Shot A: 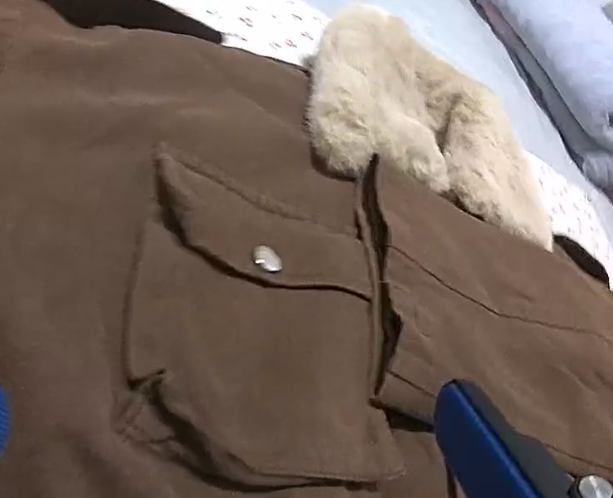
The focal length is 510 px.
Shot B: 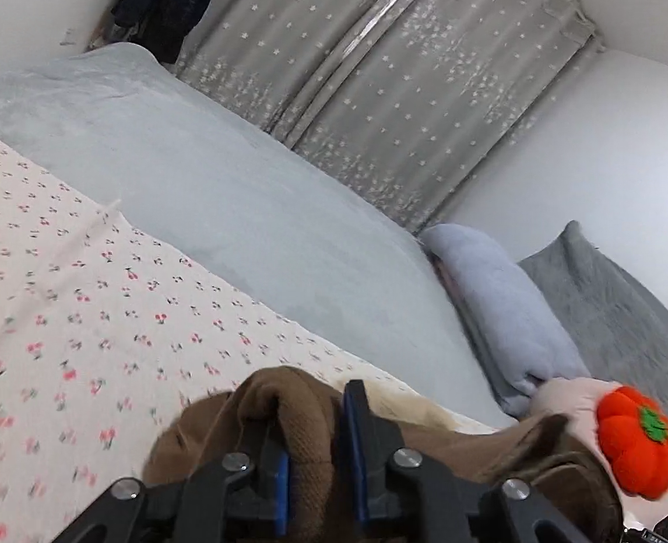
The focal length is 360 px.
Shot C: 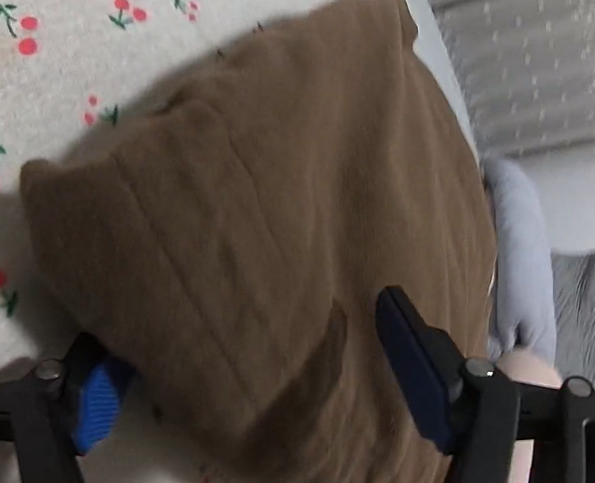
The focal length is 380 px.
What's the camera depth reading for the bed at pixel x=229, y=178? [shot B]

28.3 inches

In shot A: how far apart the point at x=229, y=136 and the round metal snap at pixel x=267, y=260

2.9 inches

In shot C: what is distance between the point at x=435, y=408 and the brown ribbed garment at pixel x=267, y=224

2.3 inches

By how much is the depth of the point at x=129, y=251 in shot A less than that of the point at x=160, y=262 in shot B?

8.7 inches

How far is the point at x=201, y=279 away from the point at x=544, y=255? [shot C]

48.1 inches

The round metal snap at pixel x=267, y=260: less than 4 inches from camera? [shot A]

no

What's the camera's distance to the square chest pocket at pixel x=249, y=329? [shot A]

7.7 inches

